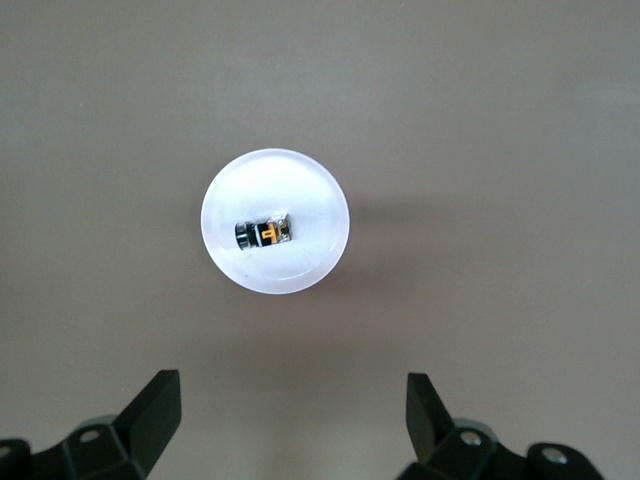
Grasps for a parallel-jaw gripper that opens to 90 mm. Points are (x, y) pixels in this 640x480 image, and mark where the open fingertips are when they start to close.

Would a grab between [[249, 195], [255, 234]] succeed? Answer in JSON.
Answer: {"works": false, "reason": "finger_hits_object"}

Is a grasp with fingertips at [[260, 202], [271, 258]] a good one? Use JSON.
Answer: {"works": true}

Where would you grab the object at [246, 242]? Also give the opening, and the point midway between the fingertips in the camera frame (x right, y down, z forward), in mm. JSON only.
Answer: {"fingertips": [[260, 211], [267, 250]], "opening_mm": 51, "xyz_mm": [-74, -13, 493]}

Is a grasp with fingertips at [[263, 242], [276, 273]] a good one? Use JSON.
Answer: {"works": false, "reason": "misses"}

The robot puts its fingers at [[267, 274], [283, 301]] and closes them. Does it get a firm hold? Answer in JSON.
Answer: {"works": false, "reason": "slips"}

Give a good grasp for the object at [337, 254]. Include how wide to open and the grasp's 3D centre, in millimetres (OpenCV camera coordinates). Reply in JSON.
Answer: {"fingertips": [[310, 246], [342, 277]], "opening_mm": 59, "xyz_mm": [5, 27, 509]}

